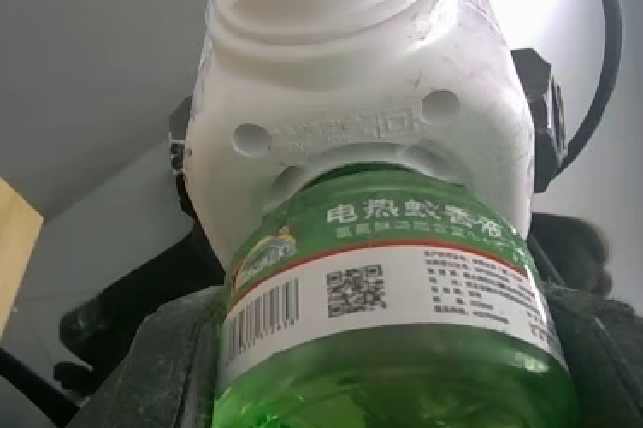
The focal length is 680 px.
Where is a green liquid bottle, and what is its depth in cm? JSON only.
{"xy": [395, 384], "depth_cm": 6.5}
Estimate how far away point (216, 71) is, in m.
0.096
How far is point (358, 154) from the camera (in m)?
0.093
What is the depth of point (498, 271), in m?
0.072
